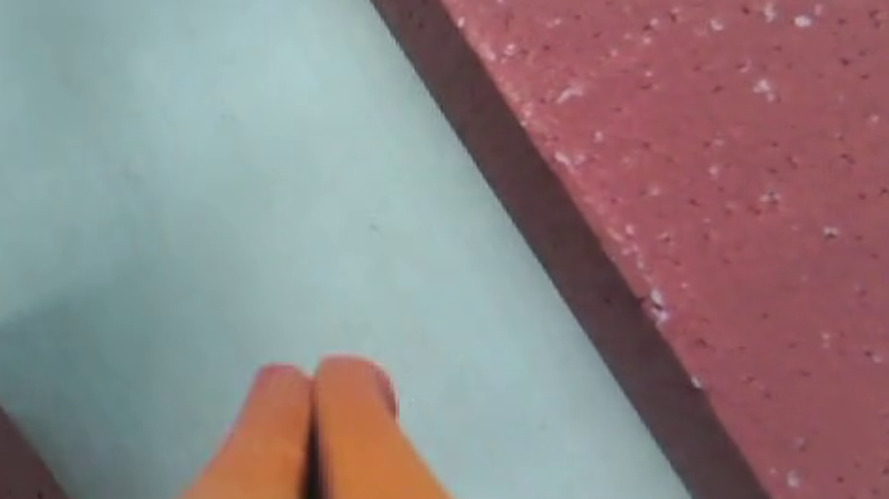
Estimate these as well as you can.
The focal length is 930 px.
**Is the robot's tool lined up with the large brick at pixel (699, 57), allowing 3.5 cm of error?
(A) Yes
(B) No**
(B)

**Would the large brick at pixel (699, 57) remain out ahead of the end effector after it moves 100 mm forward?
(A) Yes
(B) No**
(B)

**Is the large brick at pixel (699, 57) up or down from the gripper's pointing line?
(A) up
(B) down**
(A)

